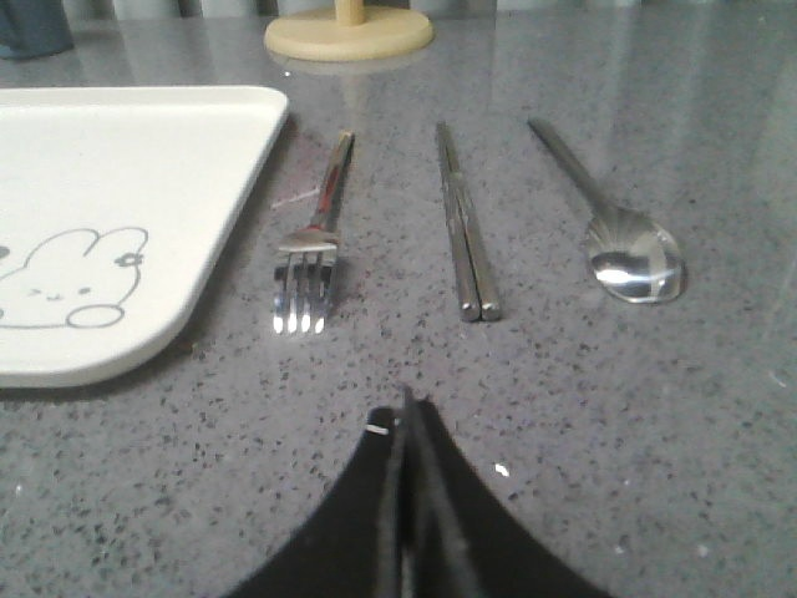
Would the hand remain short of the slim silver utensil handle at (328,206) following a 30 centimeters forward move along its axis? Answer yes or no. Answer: No
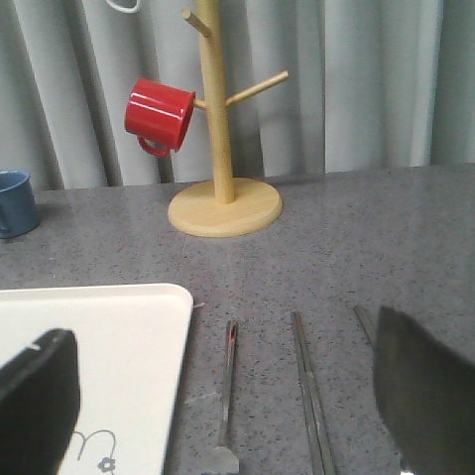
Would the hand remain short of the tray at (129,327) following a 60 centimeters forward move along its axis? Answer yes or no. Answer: No
